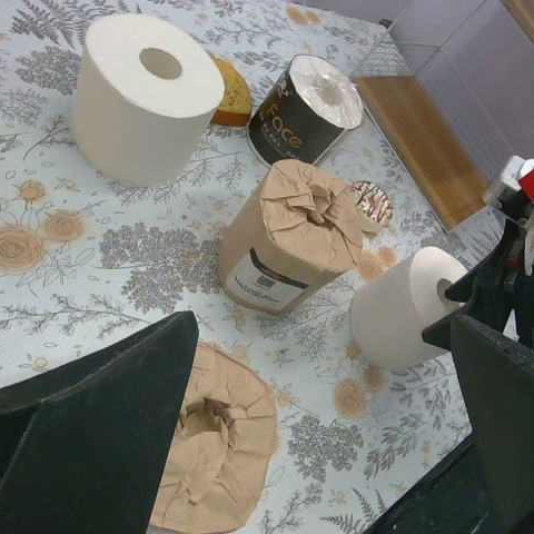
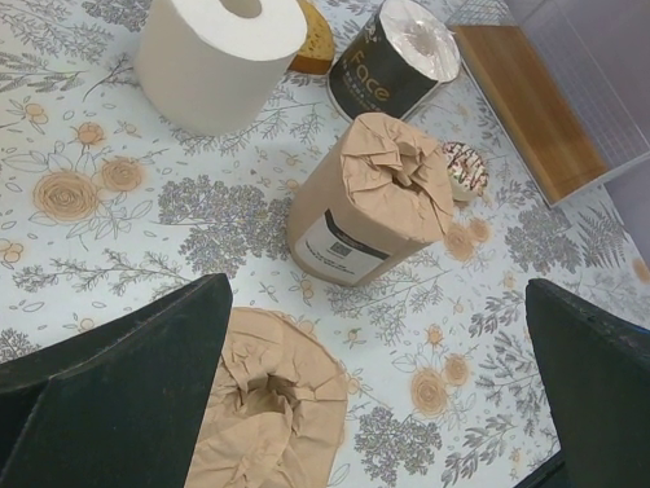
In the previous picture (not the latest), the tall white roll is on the right.
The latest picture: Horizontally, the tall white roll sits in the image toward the left.
